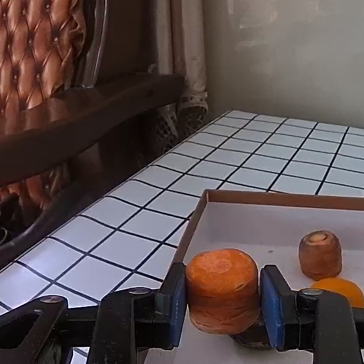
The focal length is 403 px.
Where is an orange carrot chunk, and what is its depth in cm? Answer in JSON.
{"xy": [222, 295], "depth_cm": 13.6}
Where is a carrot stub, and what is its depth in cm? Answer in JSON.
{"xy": [321, 252], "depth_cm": 25.7}
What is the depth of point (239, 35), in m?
0.62
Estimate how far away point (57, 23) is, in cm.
50.1
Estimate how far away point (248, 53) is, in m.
0.63
